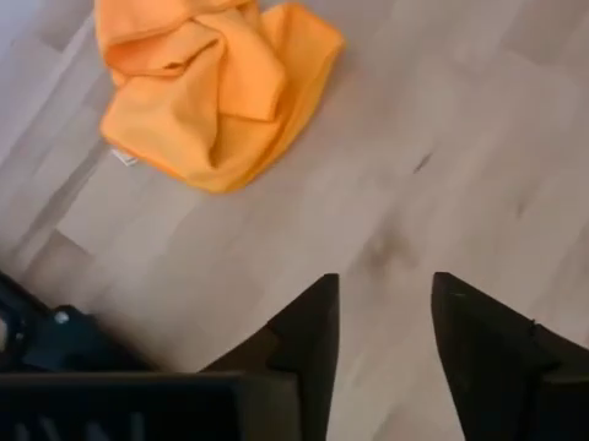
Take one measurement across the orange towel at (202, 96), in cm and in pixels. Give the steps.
Real span ≈ 17.4 cm
Edges: (114, 96), (319, 96)
Apparent span = 319 - 114 = 205 px
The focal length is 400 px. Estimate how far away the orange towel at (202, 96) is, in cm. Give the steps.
Depth = focal length × real span / apparent span = 400 × 17.4 / 205 = 34.0 cm
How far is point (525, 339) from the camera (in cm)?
6.7
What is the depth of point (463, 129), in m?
0.332
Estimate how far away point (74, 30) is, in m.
0.363
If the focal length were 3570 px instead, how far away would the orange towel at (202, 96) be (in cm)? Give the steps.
Depth = focal length × real span / apparent span = 3570 × 17.4 / 205 = 303.0 cm
